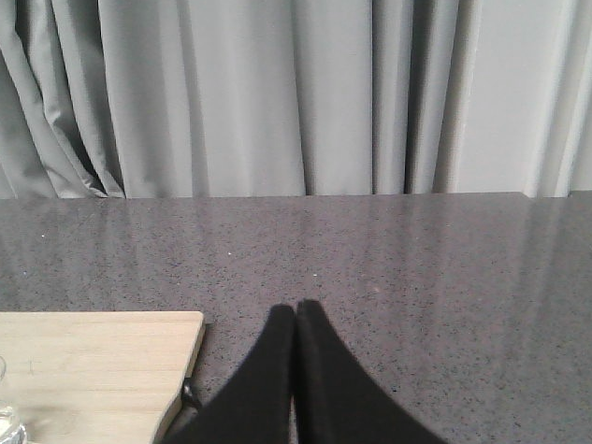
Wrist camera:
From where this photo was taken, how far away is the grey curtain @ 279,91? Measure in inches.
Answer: 26.8 in
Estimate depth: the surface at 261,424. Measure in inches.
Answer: 2.6 in
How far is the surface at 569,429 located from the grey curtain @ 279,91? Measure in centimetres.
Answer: 53.7 cm
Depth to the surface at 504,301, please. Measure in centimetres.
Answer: 47.3 cm
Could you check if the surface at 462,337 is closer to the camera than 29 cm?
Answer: nope
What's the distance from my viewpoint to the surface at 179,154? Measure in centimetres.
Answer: 74.0 cm
